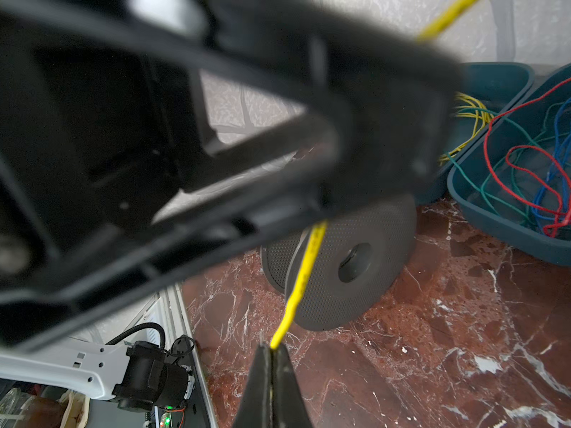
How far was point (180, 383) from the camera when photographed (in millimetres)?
423

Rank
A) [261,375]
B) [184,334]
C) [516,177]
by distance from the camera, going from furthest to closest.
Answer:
[184,334]
[516,177]
[261,375]

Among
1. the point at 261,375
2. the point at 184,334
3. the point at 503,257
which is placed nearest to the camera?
the point at 261,375

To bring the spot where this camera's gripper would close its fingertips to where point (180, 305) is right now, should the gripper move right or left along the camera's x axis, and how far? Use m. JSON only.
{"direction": "left", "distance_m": 0.264}

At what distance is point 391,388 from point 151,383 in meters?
0.354

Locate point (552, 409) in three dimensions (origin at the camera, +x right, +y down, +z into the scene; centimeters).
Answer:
(24.1, 16.6, 23.7)

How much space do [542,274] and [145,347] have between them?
560 mm

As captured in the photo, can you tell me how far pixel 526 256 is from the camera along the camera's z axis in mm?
307

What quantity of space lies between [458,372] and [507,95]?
1.300 feet

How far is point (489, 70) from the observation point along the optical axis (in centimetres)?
41.2

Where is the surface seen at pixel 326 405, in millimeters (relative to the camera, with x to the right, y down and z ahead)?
(53, 239, 325)

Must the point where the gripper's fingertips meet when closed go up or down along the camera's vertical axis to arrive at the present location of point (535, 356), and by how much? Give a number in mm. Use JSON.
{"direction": "down", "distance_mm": 83}

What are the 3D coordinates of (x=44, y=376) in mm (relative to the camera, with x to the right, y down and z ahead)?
(-307, 193, 282)

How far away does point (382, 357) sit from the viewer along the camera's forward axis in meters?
0.323

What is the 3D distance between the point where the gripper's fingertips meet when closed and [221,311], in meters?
0.470

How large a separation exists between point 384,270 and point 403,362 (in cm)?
10.5

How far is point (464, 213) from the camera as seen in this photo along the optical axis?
33.1 cm

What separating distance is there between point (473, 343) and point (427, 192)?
0.188 meters

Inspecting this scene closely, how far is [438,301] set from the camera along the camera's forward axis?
326 mm

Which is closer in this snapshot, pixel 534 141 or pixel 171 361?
pixel 534 141

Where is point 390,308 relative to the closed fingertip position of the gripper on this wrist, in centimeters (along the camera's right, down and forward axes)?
(15.3, 7.4, 25.5)

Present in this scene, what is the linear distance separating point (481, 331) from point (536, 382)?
52 millimetres

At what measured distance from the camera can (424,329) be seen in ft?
1.040

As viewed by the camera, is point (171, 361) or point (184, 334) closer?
point (171, 361)

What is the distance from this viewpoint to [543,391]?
0.805ft

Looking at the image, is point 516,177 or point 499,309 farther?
point 516,177

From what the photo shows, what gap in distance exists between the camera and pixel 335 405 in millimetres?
319
